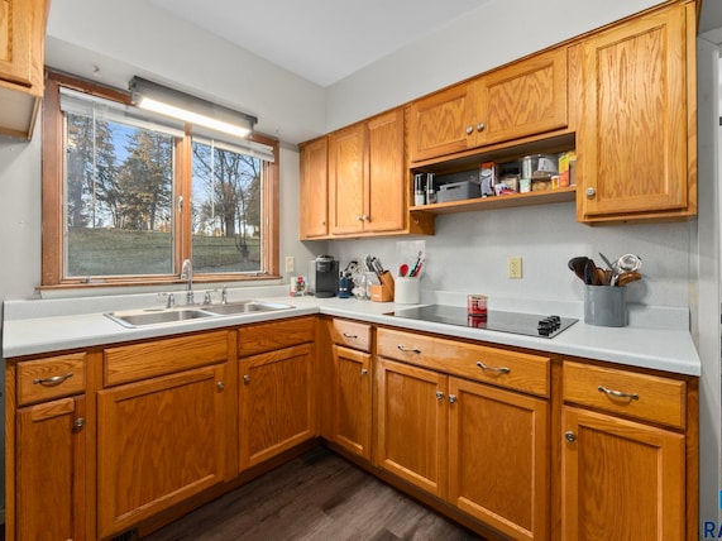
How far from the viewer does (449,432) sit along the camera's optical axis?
1.58 metres

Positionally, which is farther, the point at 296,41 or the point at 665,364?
the point at 296,41

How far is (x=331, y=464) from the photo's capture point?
207 centimetres

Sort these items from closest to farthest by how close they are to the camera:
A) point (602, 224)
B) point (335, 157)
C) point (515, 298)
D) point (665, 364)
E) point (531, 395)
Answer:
point (665, 364) → point (531, 395) → point (602, 224) → point (515, 298) → point (335, 157)

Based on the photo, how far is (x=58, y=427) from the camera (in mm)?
1266

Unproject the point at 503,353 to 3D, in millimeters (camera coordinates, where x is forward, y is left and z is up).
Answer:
(1419, -553, -321)

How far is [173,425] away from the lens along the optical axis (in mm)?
1561

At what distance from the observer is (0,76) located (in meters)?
1.13

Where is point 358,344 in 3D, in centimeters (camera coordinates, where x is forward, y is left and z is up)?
(196, 2, -40)

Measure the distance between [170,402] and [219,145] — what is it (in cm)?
168

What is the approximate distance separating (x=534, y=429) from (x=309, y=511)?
42.7 inches

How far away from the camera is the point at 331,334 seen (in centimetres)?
211

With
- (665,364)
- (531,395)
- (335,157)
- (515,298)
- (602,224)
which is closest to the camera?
(665,364)

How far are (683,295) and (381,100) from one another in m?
1.87

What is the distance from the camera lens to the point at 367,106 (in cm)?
239

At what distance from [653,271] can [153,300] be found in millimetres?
2525

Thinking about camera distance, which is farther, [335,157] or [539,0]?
[335,157]

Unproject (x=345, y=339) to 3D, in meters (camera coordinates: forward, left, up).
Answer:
(2.03, 0.09, -0.38)

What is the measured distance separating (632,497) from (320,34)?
2494mm

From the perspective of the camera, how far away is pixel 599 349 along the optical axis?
119 cm

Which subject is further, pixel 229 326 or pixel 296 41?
pixel 296 41

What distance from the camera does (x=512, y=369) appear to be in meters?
1.39

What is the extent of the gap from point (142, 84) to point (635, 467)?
2.62 meters
